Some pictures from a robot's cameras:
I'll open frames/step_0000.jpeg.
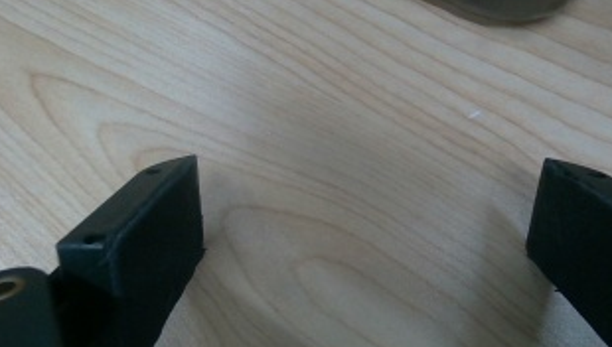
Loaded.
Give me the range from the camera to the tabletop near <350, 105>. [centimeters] around 12.0 centimetres
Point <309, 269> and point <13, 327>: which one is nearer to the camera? point <13, 327>
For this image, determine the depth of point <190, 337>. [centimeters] around 9.4 centimetres
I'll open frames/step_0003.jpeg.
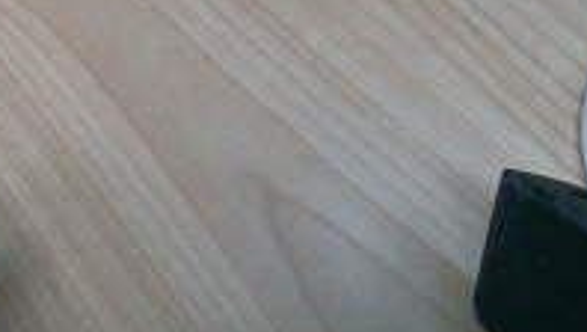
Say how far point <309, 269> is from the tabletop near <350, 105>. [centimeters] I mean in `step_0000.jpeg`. around 4.7 centimetres
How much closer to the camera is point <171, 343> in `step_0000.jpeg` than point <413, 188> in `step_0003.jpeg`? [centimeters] 2.3 centimetres
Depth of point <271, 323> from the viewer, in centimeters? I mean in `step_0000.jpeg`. around 9.5 centimetres
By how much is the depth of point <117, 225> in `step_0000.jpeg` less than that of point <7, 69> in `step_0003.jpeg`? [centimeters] 5.0 centimetres
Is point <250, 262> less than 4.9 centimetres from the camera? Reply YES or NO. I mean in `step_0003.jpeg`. NO
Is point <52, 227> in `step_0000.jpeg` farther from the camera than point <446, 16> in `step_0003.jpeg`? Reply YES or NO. NO
